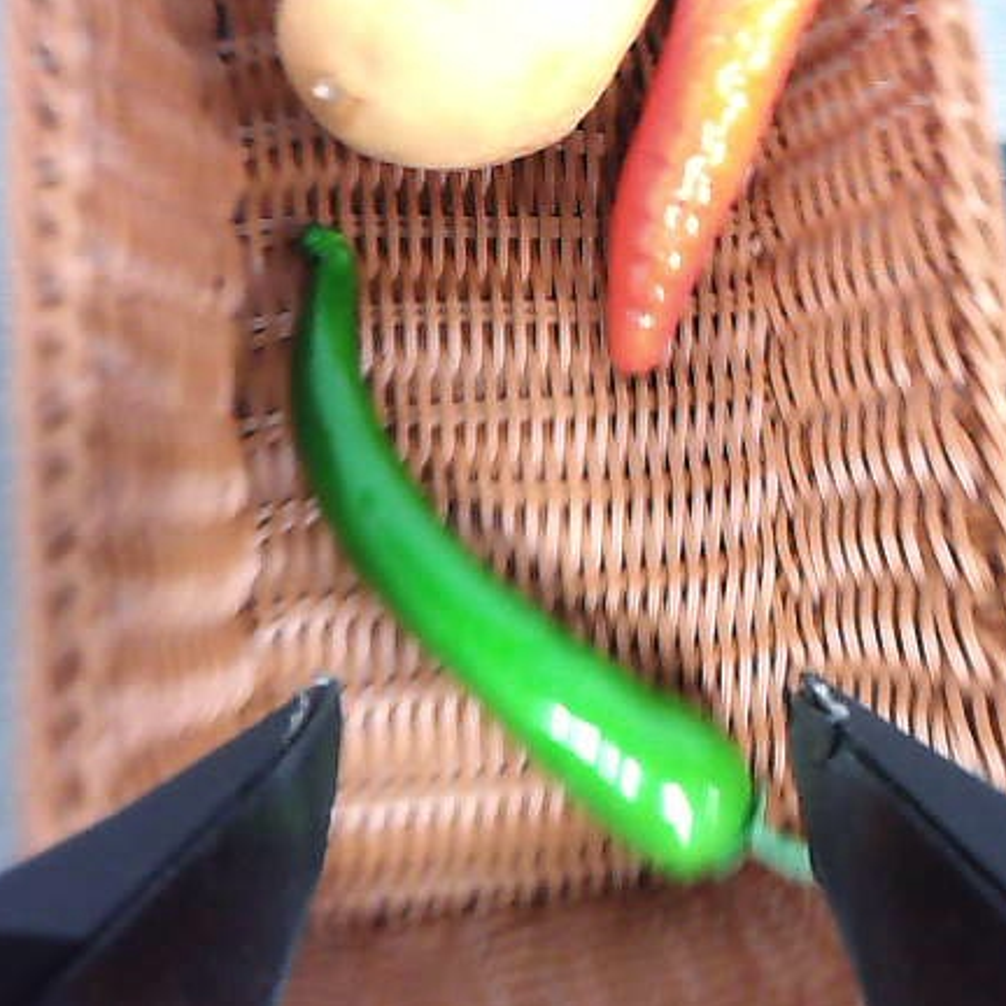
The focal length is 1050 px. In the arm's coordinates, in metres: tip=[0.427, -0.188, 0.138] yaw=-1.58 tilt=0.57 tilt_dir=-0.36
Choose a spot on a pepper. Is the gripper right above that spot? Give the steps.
Pepper: at (485, 641)
Where the gripper would land: (478, 704)
Offset right in the image ≈ 0.001 m
Offset up in the image ≈ 0.012 m
Image right, in the arm's axes = (cos(yaw), sin(yaw)) = (cos(-1.58), sin(-1.58)) = (-0.009, -1.000)
Image up, in the arm's axes = (-sin(yaw), cos(yaw)) = (1.000, -0.009)
Move = offset right × image right + offset up × image up = 0.001 × (-0.009, -1.000) + 0.012 × (1.000, -0.009) = (0.012, -0.001) m
Target = tip + move = (0.427, -0.188) + (0.012, -0.001) = (0.439, -0.189) m
Distance to move = √(0.012² + (-0.001)²) = 0.012 m
Lined up (within 0.02 m)? 0.012 < 0.02, so yes
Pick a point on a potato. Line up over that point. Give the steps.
Potato: at (464, 38)
Where the gripper would land: (478, 704)
Offset right in the image ≈ -0.008 m
Offset up in the image ≈ 0.126 m
Image right, in the arm's axes = (cos(yaw), sin(yaw)) = (cos(-1.58), sin(-1.58)) = (-0.009, -1.000)
Image up, in the arm's axes = (-sin(yaw), cos(yaw)) = (1.000, -0.009)
Move = offset right × image right + offset up × image up = -0.008 × (-0.009, -1.000) + 0.126 × (1.000, -0.009) = (0.126, 0.007) m
Target = tip + move = (0.427, -0.188) + (0.126, 0.007) = (0.553, -0.181) m
Distance to move = √(0.126² + 0.007²) = 0.126 m
Lined up already (within 0.02 m)? 0.126 ≥ 0.02, so no
